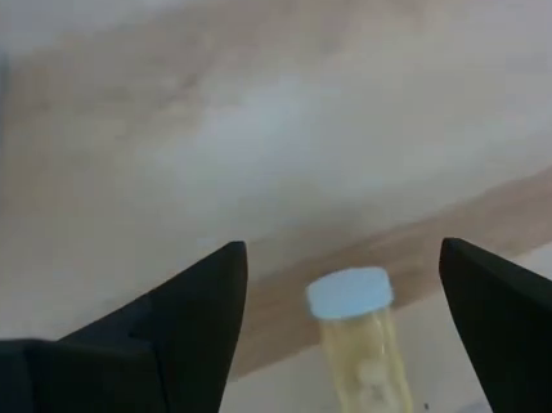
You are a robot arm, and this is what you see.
how much do i slide the jaws over and up or down so they're lined up on the pale yellow bottle at (354,323)
Right by 6 mm / down by 33 mm.
How far is the pale yellow bottle at (354,323) beyond where the jaws currently end, along the gripper axis?
15 mm.
